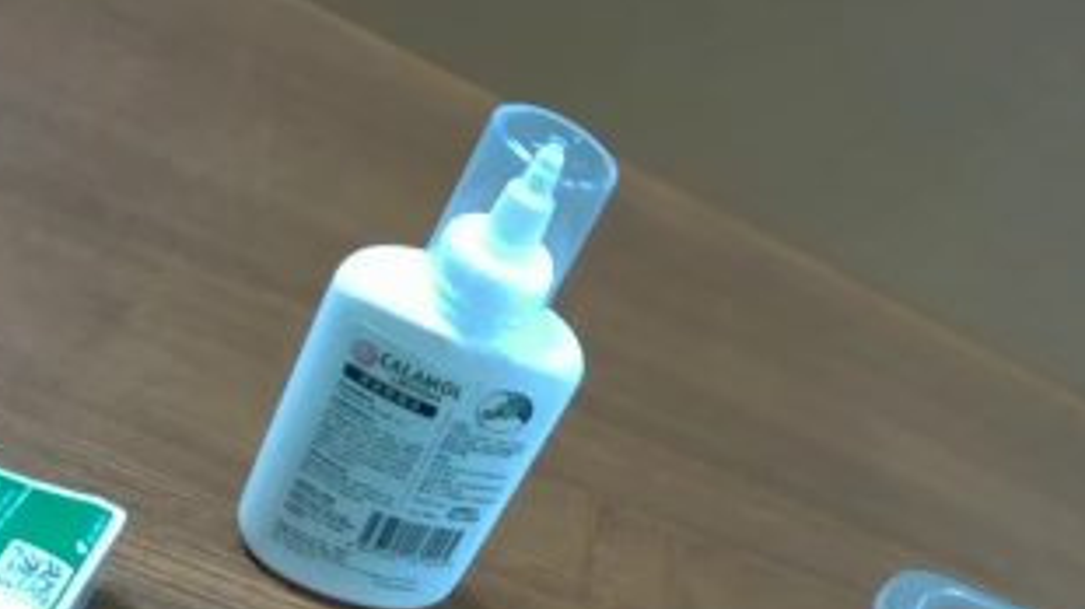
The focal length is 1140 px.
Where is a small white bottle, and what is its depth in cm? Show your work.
Pixel: (435, 376)
Edge pixels: (324, 297), (559, 415)
Apparent span = sqrt((559 - 324)^2 + (415 - 297)^2) = 263 px
Real span: about 6.1 cm
Distance = focal length * real span / apparent span = 1140 * 6.1 / 263 = 26.4 cm
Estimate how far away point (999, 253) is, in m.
0.64
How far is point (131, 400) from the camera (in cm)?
32.4
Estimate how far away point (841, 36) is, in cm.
57.3
